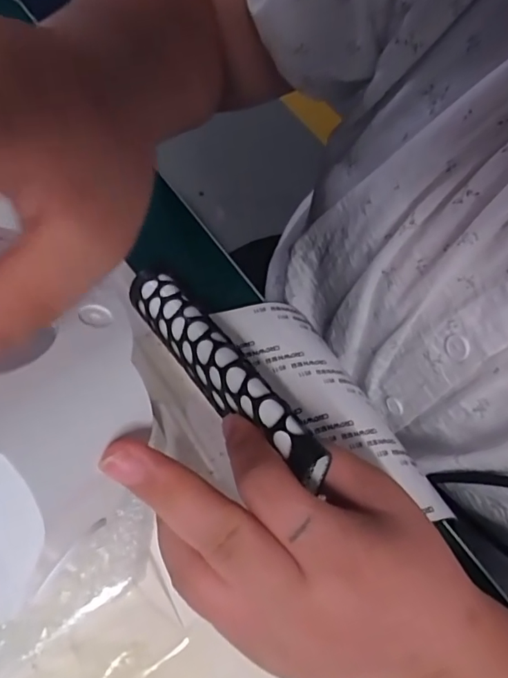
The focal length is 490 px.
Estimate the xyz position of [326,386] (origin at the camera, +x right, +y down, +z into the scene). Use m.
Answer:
(0.038, 0.025, 0.260)

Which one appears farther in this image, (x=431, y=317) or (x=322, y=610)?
(x=431, y=317)

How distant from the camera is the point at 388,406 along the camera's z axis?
0.31 meters

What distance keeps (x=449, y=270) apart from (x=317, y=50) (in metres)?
0.12

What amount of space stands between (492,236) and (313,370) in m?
0.11

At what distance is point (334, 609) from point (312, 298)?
23.3 cm

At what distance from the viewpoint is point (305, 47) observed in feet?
0.79

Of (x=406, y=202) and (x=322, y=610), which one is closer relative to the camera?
(x=322, y=610)

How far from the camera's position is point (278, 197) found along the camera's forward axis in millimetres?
1201

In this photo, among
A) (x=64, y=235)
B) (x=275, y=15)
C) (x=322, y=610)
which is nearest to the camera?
(x=64, y=235)

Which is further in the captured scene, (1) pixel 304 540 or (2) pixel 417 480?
(2) pixel 417 480

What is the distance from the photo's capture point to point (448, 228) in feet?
0.73

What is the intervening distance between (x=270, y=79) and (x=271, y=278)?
175 millimetres

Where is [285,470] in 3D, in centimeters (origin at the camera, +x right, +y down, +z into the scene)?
(1.0, 4.2, 15.8)

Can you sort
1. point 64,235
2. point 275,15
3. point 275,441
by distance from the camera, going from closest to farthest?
point 64,235 < point 275,441 < point 275,15

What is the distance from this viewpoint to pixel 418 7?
19.7 cm

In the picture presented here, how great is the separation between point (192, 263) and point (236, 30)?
121 millimetres

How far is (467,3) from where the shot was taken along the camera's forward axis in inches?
7.57

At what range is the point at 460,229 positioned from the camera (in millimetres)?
221

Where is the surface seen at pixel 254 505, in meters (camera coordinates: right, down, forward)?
(0.000, 0.052, 0.155)

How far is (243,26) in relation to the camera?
251mm

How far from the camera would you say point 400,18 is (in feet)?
0.68

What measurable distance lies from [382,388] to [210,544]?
189mm
